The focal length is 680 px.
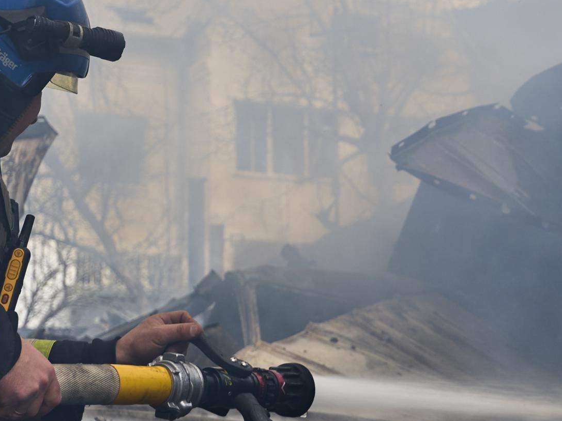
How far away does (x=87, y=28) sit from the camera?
1611mm

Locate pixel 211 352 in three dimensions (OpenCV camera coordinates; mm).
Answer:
(-172, 351, 1665)

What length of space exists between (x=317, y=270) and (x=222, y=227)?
23.1ft

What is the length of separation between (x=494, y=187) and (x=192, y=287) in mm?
9632

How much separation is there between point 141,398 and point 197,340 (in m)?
0.30

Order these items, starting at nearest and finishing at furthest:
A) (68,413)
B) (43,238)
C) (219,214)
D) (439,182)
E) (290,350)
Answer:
(68,413) → (290,350) → (439,182) → (43,238) → (219,214)

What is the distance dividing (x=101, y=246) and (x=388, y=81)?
686 cm

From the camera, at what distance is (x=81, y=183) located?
13.9m

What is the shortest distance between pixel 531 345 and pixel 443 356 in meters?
0.95

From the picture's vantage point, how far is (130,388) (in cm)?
144

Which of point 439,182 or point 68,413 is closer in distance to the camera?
point 68,413

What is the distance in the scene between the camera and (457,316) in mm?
6183

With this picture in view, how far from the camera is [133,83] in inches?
597

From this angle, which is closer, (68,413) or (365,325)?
(68,413)

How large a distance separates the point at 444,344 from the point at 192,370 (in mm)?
4302

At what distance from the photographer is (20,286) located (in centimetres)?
163

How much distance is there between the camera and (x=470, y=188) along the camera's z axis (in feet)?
18.5

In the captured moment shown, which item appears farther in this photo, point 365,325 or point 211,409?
point 365,325

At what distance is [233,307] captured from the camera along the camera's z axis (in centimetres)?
637

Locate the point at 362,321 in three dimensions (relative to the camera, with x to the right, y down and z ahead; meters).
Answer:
(0.67, 0.92, 5.61)

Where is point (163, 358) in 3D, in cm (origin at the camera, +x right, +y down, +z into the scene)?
(-28, 35, 161)

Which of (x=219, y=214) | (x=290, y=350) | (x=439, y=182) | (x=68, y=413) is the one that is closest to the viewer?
(x=68, y=413)

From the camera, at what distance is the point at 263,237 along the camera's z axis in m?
14.0
